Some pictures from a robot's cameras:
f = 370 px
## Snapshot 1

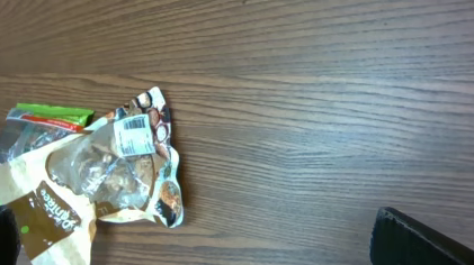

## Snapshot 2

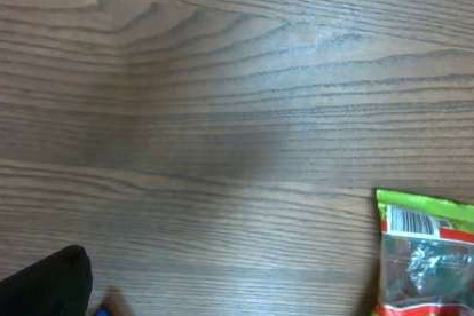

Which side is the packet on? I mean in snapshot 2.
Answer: right
